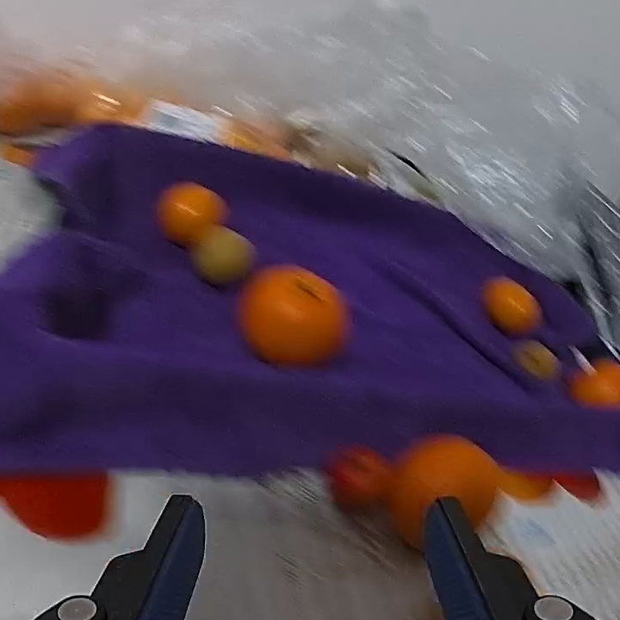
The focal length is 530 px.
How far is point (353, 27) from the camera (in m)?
0.389
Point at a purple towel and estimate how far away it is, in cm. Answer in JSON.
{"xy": [96, 356], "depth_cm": 14.1}
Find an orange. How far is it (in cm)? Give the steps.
Pixel: (291, 317)
Opposite edges: (238, 316), (349, 316)
Size in the image = 349 − 238 = 111 px
True size ≈ 4.4 cm
Distance = focal length × true size ÷ size in the image = 530 × 4.4 ÷ 111 = 21.0 cm
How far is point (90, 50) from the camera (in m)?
0.331
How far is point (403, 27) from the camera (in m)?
0.418
